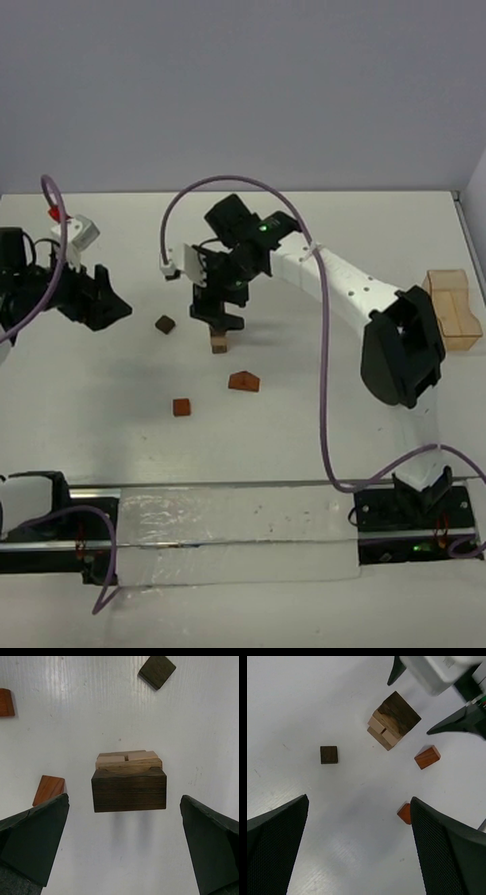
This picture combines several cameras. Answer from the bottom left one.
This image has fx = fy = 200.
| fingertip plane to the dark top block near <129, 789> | 0.9 centimeters |
